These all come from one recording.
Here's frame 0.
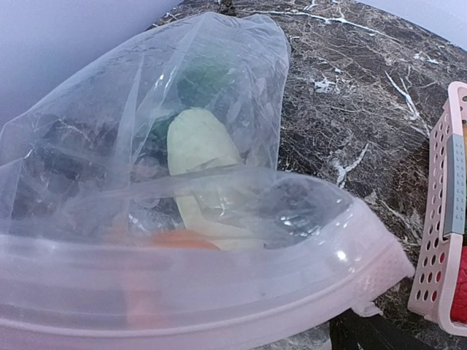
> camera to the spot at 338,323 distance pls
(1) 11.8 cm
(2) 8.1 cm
(2)
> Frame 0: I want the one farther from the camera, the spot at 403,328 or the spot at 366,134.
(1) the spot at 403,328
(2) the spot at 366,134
(2)
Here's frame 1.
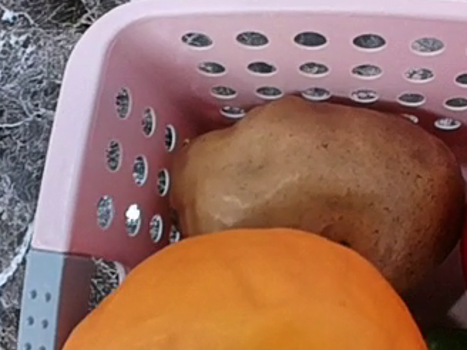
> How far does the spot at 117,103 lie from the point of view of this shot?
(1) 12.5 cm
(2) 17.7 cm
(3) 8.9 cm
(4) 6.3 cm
(1)
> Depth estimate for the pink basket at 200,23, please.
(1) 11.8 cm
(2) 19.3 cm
(1)
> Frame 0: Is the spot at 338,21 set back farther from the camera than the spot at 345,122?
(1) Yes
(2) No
(1)
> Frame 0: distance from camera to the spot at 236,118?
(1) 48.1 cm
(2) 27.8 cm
(2)
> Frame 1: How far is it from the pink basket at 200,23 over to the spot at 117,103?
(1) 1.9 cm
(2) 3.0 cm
(2)
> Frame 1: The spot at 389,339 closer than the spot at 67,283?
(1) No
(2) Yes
(2)
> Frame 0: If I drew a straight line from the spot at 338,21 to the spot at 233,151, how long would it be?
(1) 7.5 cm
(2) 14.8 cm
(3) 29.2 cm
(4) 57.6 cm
(3)
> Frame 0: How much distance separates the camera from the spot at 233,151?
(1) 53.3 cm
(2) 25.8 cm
(2)
